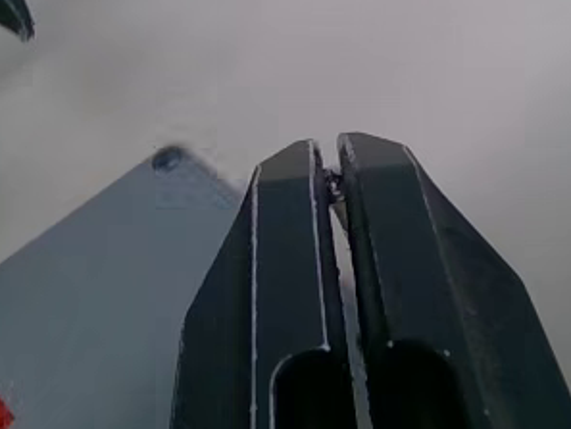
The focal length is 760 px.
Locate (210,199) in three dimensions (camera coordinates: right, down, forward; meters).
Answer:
(-0.015, -0.003, 0.153)

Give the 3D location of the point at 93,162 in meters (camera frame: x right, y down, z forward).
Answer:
(-0.061, -0.017, 0.237)

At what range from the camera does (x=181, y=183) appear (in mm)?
157

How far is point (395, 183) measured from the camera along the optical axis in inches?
3.22

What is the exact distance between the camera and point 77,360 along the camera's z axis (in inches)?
5.26

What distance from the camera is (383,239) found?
2.94 inches

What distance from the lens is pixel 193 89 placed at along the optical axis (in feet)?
0.823

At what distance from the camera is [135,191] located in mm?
157

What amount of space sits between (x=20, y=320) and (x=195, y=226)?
0.036m

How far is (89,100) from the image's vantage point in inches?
10.07

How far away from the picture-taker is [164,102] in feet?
0.817

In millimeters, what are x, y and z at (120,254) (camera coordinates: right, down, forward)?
(-32, 8, 147)

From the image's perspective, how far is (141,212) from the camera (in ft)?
0.503
